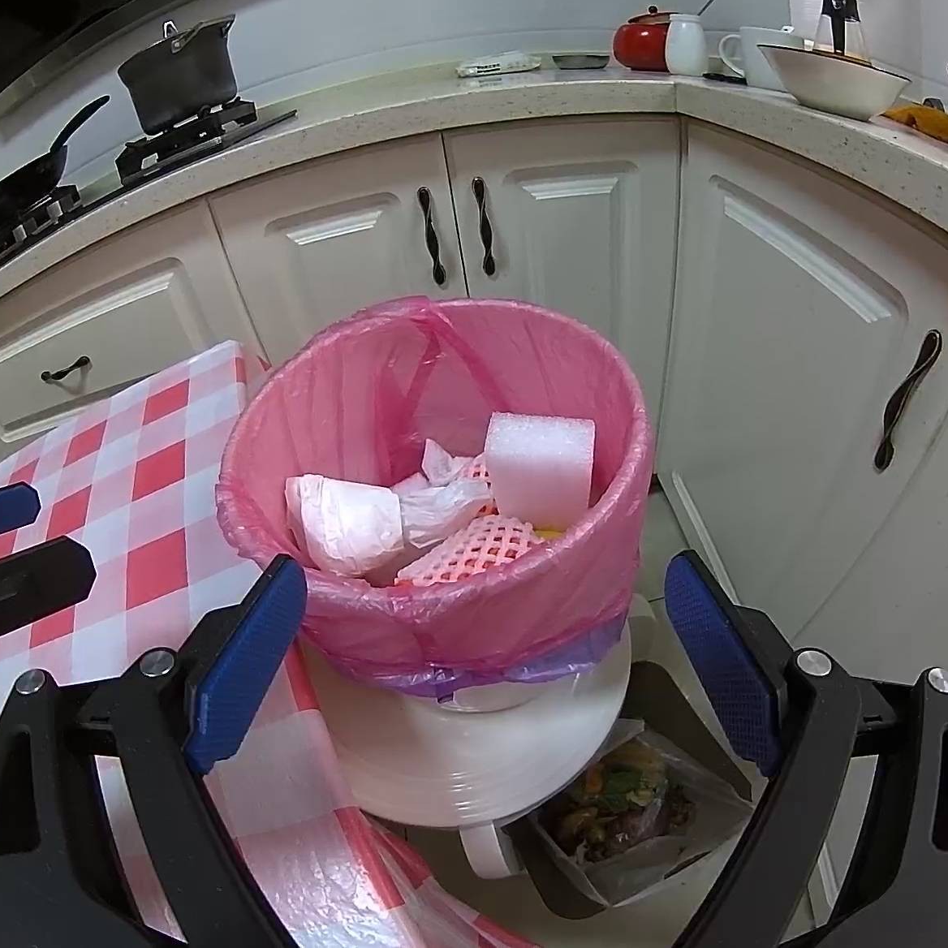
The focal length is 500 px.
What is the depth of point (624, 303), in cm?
67.8
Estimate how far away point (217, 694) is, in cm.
6.6
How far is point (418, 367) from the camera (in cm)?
37.7
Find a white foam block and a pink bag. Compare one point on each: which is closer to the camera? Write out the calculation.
White foam block: at (539, 458), depth ≈ 24.1 cm
Pink bag: at (403, 374), depth ≈ 37.9 cm
Depths: 24.1 < 37.9
Closer: white foam block
